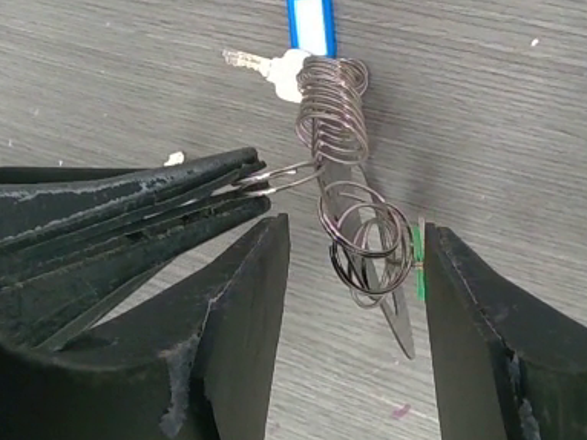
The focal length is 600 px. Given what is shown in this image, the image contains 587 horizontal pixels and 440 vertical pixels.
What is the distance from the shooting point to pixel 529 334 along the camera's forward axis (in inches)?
3.08

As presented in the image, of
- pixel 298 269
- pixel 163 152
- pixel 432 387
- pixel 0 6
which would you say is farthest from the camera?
pixel 0 6

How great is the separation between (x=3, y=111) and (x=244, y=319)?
295 mm

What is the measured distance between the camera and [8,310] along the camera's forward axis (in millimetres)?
126

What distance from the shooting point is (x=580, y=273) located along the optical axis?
0.246m

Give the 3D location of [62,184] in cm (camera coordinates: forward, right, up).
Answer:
(13.5, -4.9, 0.8)

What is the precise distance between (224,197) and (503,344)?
3.66 inches

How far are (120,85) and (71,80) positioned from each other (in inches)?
1.19

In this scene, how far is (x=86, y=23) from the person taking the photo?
326 mm

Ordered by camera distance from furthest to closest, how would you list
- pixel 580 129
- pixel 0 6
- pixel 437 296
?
pixel 0 6 → pixel 580 129 → pixel 437 296

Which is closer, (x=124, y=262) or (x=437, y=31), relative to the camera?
(x=124, y=262)

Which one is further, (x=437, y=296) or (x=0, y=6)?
(x=0, y=6)

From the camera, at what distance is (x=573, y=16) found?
0.244 meters

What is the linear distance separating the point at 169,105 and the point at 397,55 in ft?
0.389

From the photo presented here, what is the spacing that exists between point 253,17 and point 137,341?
244 millimetres

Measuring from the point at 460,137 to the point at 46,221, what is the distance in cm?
18.6

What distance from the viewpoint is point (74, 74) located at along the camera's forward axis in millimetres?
328

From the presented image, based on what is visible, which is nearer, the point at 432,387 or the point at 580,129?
the point at 580,129

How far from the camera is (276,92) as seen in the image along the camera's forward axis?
0.290m

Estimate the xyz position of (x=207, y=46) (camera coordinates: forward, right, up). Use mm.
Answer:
(302, -43, 87)

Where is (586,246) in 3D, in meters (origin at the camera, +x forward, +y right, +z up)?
(0.245, 0.125, -0.012)

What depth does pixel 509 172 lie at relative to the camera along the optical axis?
0.255 metres

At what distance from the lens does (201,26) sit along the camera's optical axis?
0.995 ft
